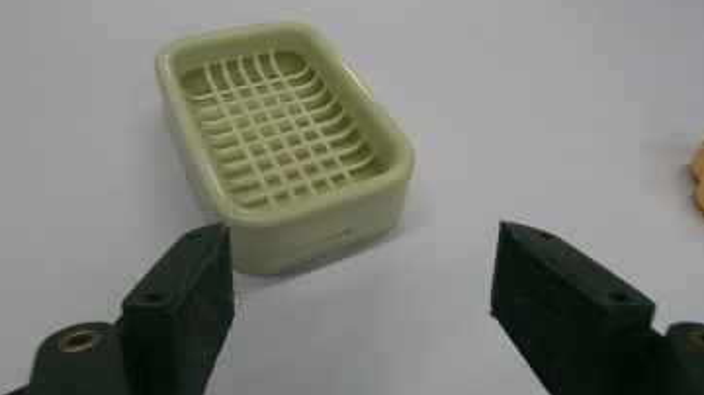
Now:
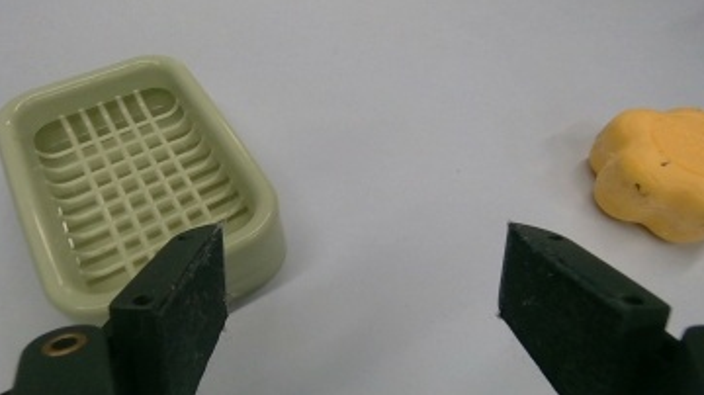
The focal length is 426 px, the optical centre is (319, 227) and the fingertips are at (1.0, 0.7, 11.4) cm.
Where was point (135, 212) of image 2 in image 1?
[273, 153]
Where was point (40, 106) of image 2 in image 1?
[189, 52]
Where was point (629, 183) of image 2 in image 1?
out of view
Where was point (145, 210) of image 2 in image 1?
[282, 152]
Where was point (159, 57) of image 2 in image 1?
[297, 23]
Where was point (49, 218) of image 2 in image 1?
[206, 144]
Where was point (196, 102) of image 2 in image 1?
[333, 64]
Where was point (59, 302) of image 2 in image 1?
[225, 212]
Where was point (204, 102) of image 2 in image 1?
[341, 65]
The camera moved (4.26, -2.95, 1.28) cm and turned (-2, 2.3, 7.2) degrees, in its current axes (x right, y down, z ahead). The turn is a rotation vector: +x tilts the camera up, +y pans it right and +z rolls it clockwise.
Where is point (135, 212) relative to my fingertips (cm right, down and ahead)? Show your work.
Match in image 1: (273, 153)
Lens distortion: small
Without the rotation = (273, 153) rotated by (2, -2.3, -7.2) degrees = (245, 145)
Parallax in x = 245 − 135 = 110 px
Pixels from centre = 245 − 319 = -74 px
Depth = (focal length × move right − pixels from centre × move ahead) ÷ parallax = (426 × 4.26 − (-74) × 1.28) ÷ 110 = (1814.76 − (-94.72)) ÷ 110 = 1909.48 ÷ 110 = 17.4 cm
Right of the camera = (x − centre x) × depth ÷ focal length = (135 − 319) × 17.4 ÷ 426 = -7.5 cm
Down from the camera = (y − centre y) × depth ÷ focal length = (212 − 227) × 17.4 ÷ 426 = -0.6 cm
From the fingertips = (right, down, depth) − fingertips = (-7.5, -0.6, 17.4) − (1.0, 0.7, 11.4) = (-8.5, -1.3, 6.0) cm
Between the fingers? no
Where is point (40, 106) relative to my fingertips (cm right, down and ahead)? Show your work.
Match in image 1: (189, 52)
Lens distortion: small
Without the rotation = (189, 52) rotated by (2, -2.3, -7.2) degrees = (145, 51)
Parallax in x = 145 − 40 = 105 px
Pixels from centre = 145 − 319 = -174 px
Depth = (focal length × move right − pixels from centre × move ahead) ÷ parallax = (426 × 4.26 − (-174) × 1.28) ÷ 105 = (1814.76 − (-222.72)) ÷ 105 = 2037.48 ÷ 105 = 19.4 cm
Right of the camera ≈ -12.9 cm
Down from the camera ≈ -5.5 cm
From the fingertips = (right, down, depth) − fingertips = (-12.9, -5.5, 19.4) − (1.0, 0.7, 11.4) = (-13.9, -6.2, 8.0) cm
Between the fingers? no
